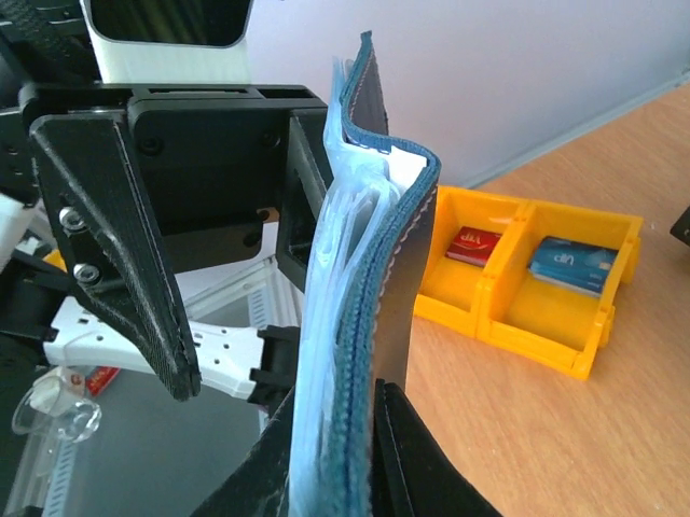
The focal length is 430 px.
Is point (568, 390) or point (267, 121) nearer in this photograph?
point (267, 121)

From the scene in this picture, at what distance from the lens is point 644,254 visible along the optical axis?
0.499 meters

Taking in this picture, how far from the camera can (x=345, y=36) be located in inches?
21.49

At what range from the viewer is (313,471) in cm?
5.7

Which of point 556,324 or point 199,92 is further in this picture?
point 556,324

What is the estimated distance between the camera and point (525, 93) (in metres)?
0.663

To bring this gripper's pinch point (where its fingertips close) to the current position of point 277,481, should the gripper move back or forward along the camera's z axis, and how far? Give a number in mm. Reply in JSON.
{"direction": "back", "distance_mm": 40}

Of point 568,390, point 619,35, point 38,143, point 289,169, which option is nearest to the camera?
point 38,143

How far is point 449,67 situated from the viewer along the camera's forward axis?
0.607 meters

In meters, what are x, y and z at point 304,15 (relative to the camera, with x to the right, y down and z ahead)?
(-0.046, -0.296, 0.518)

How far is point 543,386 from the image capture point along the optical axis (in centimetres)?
45.6

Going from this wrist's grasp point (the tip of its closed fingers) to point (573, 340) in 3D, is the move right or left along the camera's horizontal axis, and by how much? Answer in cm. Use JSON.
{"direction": "right", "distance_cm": 25.7}

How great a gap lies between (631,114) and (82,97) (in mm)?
746

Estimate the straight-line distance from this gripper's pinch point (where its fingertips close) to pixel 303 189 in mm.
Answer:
85

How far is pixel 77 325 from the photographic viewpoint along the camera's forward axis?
389mm

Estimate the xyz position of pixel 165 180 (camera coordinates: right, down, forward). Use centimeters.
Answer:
(-6.0, -2.5, 14.3)

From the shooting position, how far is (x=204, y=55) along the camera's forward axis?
0.146 meters

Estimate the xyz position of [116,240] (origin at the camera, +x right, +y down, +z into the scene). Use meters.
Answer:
(-0.054, -0.004, 0.102)

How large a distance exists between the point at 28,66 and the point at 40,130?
4.02 inches

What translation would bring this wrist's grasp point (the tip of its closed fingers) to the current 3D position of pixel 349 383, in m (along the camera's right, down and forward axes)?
(0.001, -0.015, -0.033)

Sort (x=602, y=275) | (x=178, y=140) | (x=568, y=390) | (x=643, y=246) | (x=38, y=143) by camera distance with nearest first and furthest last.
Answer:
1. (x=38, y=143)
2. (x=178, y=140)
3. (x=568, y=390)
4. (x=602, y=275)
5. (x=643, y=246)

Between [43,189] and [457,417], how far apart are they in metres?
0.460

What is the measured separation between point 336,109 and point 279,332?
374mm

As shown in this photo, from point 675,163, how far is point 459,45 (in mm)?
328

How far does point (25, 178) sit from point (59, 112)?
124 millimetres

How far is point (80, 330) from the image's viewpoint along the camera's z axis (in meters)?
0.387
